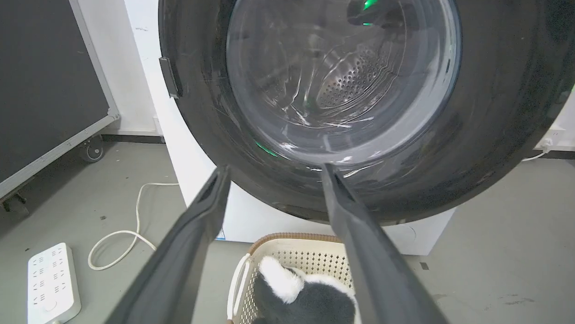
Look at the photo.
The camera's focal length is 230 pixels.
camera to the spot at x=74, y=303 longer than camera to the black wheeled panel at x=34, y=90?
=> no
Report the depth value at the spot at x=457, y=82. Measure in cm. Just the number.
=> 31.1
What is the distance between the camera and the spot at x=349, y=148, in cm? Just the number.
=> 43.1
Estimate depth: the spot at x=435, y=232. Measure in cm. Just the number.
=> 52.4
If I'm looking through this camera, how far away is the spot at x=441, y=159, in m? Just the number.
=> 0.354
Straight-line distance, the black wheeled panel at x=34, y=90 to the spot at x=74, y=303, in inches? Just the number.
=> 28.0
